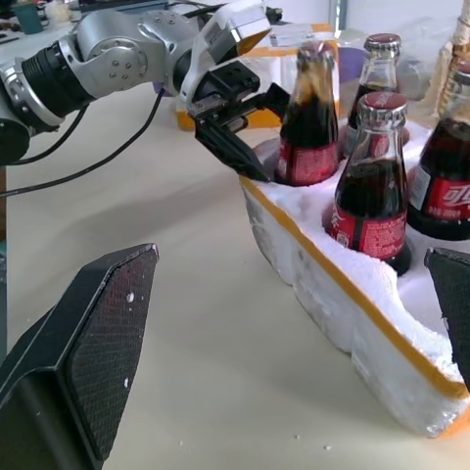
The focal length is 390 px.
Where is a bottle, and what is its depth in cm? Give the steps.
Pixel: (448, 188)
Opposite edges: (445, 239), (463, 63)
Span in the image = sqrt((463 - 445)^2 + (239 - 63)^2) = 177 px
Physical span ≈ 11.6 cm
Depth = focal length * physical span / span in the image = 390 * 11.6 / 177 = 25.6 cm
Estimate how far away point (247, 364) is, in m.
0.304
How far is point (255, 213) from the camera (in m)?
0.338
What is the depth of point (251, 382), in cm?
29.3
